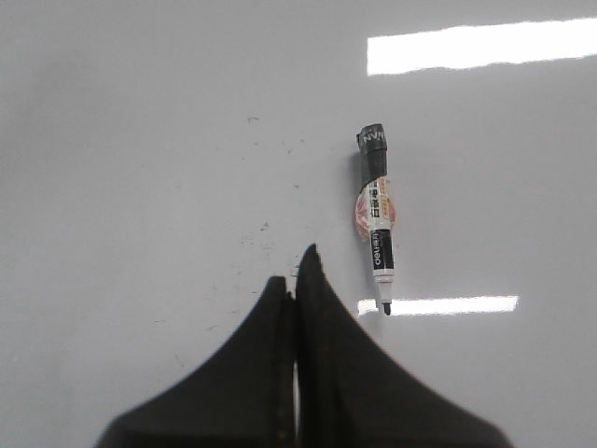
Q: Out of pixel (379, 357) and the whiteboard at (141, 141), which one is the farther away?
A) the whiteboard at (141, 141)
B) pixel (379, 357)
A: A
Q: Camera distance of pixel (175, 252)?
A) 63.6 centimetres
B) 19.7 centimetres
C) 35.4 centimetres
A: C
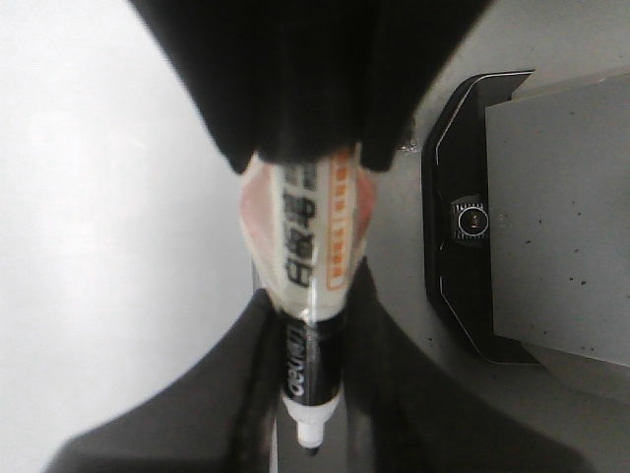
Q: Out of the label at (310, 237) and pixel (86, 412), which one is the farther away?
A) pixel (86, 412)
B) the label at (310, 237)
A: A
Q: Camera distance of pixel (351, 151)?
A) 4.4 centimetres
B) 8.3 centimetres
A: B
